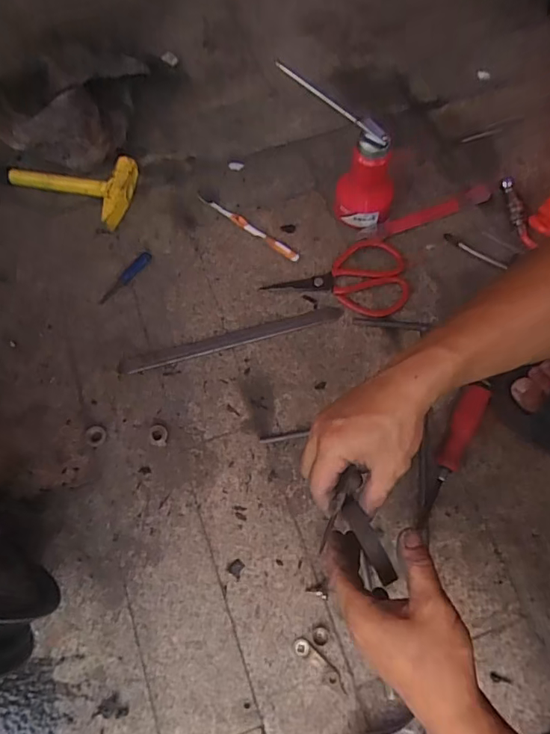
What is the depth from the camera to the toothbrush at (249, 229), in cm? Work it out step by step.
Edge pixels: (201, 196), (298, 260)
Actual size across the line of sight: about 16.3 cm
Apparent size = sqrt((298 - 201)^2 + (260 - 196)^2) = 116 px
Focal length: about 490 px
Depth = focal length * actual size / apparent size = 490 * 16.3 / 116 = 68.9 cm
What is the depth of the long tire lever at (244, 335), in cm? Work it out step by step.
Edge pixels: (118, 369), (343, 311)
Actual size across the line of sight: about 30.0 cm
Apparent size = sqrt((343 - 118)^2 + (369 - 311)^2) = 232 px
Depth = focal length * actual size / apparent size = 490 * 30.0 / 232 = 63.4 cm
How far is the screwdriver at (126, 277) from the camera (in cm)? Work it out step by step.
Edge pixels: (99, 302), (151, 253)
Actual size across the line of sight: about 9.6 cm
Apparent size = sqrt((151 - 99)^2 + (302 - 253)^2) = 71 px
Depth = focal length * actual size / apparent size = 490 * 9.6 / 71 = 66.3 cm
